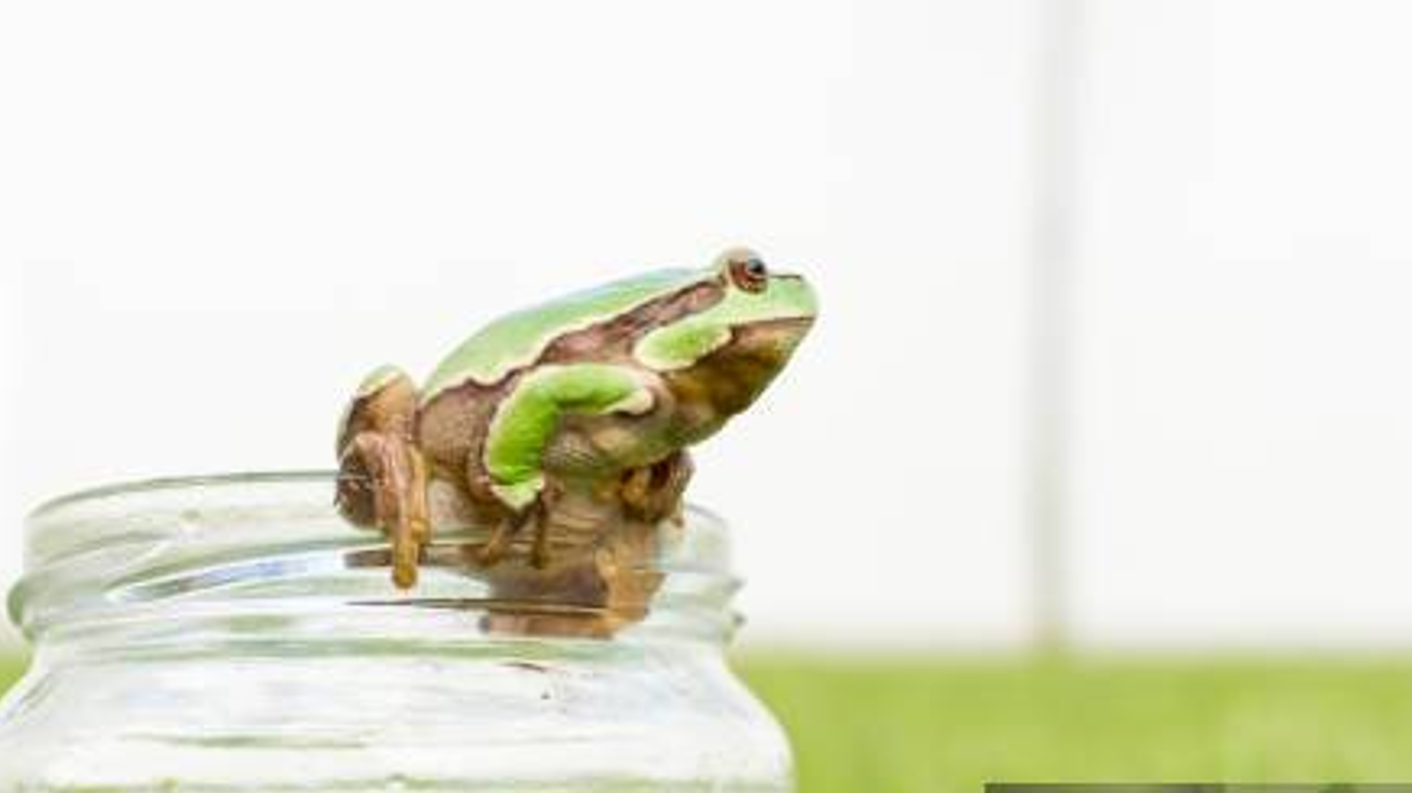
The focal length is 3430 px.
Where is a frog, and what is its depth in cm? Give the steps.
Pixel: (568, 409)
Edge pixels: (338, 506), (814, 299)
Size in pixels = √((814 - 338)² + (506 - 299)²) = 519 px
Real size ≈ 4.5 cm
Distance = focal length × real size / size in pixels = 3430 × 4.5 / 519 = 29.7 cm
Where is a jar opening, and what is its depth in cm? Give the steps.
Pixel: (335, 571)
Edge pixels: (24, 558), (730, 590)
Size in pixels = √((730 - 24)² + (590 - 558)²) = 707 px
Real size ≈ 6.5 cm
Distance = focal length × real size / size in pixels = 3430 × 6.5 / 707 = 31.5 cm
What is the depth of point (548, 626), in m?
0.309
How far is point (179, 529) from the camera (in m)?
0.315
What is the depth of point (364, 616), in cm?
31.2
